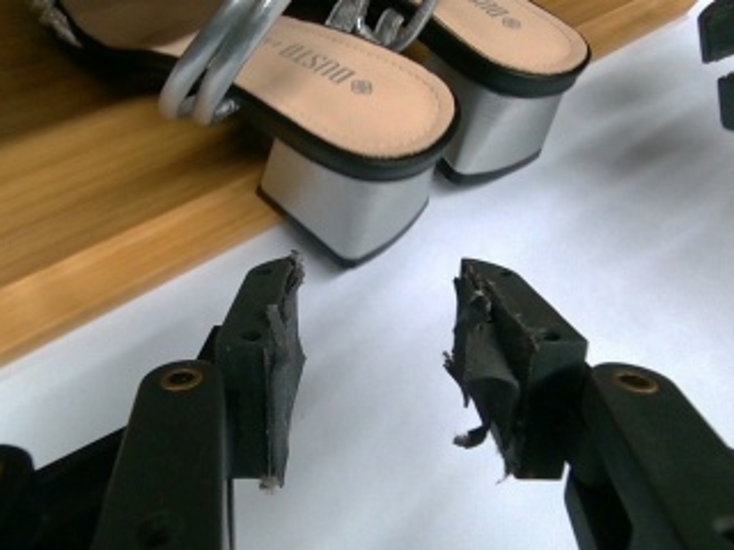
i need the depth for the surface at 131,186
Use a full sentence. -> Seen from the camera, the surface at 131,186 lies at a depth of 18.4 cm.
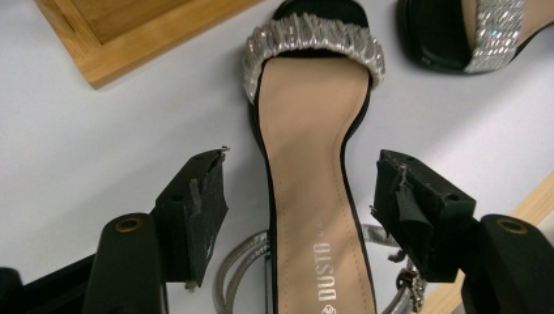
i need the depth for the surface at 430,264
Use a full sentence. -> Seen from the camera, the surface at 430,264 lies at a depth of 7.6 cm.
